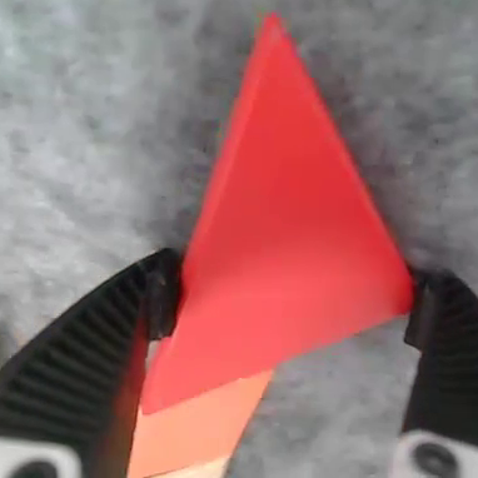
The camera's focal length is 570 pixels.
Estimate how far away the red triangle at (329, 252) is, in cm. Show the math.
True size ≈ 4.4 cm
Opposite edges: (202, 211), (409, 279)
Size in the image = √((409 − 202)² + (279 − 211)²) = 218 px
Depth = focal length × true size ÷ size in the image = 570 × 4.4 ÷ 218 = 11.5 cm
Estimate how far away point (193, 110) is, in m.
0.10
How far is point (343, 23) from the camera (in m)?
0.09
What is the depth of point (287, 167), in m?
0.10
